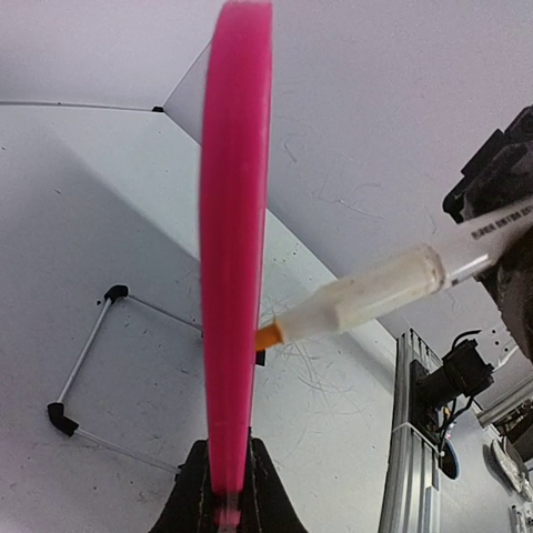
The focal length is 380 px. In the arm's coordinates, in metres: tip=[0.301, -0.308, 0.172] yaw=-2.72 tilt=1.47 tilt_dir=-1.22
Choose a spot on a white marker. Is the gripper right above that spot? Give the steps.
White marker: pixel (385, 289)
Going straight down, the gripper lands at: (232, 451)
Offset right in the picture ≈ -0.015 m (measured parallel to the ground, though from here the point appears right of the landing spot)
Offset up in the picture ≈ -0.006 m (measured parallel to the ground, though from here the point appears above the landing spot)
Picture right, in the arm's axes = (cos(yaw), sin(yaw)) = (cos(-2.72), sin(-2.72)) = (-0.912, -0.409)
Picture up, in the arm's axes = (-sin(yaw), cos(yaw)) = (0.409, -0.912)
Move = offset right × picture right + offset up × picture up = -0.015 × (-0.912, -0.409) + (-0.006) × (0.409, -0.912) = (0.011, 0.012) m
New position = tip + move = (0.301, -0.308) + (0.011, 0.012) = (0.312, -0.296) m
Distance to move = √(0.011² + 0.012²) = 0.016 m
Lined up (within 0.02 m)? 0.016 < 0.02, so yes
